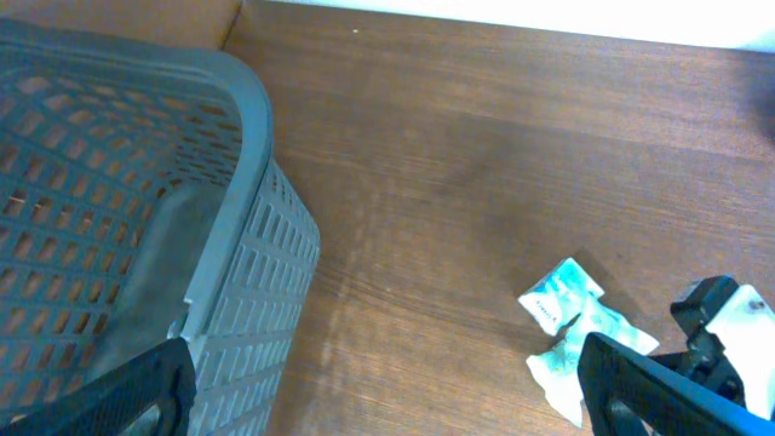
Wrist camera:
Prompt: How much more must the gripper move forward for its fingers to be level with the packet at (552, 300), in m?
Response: about 0.267 m

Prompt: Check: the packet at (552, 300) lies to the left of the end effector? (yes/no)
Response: no

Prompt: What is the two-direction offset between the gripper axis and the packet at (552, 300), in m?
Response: right 0.175 m, down 0.190 m

